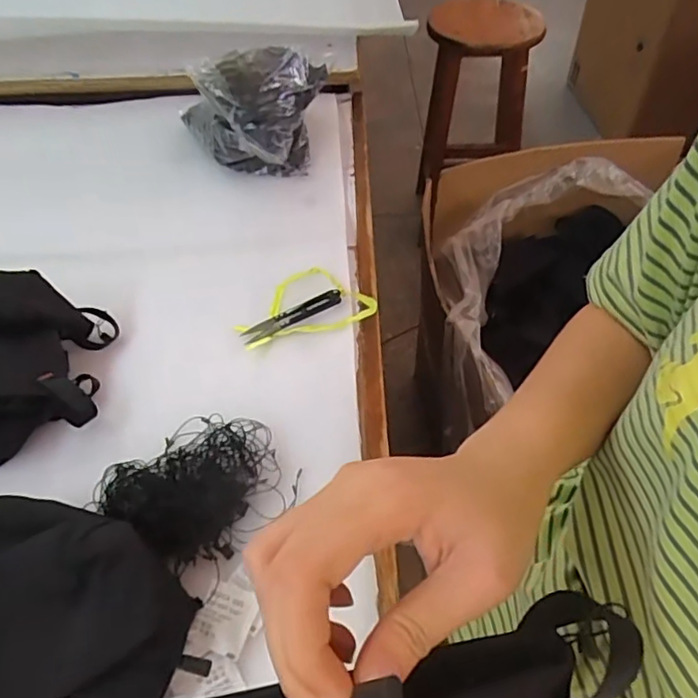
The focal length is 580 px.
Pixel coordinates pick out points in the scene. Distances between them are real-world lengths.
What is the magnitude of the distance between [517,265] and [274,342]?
2.508ft

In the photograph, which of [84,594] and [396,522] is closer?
[396,522]

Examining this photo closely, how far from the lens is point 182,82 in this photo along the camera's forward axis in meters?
0.80

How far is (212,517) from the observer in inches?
16.79

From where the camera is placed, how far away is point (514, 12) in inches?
55.91

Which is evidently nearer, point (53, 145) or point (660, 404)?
point (660, 404)

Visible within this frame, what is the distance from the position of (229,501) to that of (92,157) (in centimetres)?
53.7

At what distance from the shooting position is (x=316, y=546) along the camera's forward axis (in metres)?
0.18

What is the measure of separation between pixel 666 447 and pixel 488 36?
1327 mm

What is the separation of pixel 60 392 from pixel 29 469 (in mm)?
73

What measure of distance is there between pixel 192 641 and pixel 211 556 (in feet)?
0.18

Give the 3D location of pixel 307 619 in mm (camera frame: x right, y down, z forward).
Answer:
(-12, 80, 172)

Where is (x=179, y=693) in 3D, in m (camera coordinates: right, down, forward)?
(-0.105, 0.214, 0.364)

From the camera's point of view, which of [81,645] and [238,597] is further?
[238,597]

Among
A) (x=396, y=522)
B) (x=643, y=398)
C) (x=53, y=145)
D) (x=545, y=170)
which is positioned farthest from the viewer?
(x=545, y=170)

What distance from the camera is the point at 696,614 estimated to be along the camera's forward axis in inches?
9.70

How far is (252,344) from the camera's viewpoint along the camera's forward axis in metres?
0.54

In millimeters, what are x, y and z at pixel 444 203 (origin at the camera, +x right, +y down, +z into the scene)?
(179, -272, 1071)

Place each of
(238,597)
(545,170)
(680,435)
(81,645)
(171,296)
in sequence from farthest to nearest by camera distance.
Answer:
(545,170)
(171,296)
(238,597)
(81,645)
(680,435)

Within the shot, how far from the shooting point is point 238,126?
659 millimetres

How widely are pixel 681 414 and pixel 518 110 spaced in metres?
1.46

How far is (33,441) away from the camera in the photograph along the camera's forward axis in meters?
0.49

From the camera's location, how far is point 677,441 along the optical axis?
0.827ft
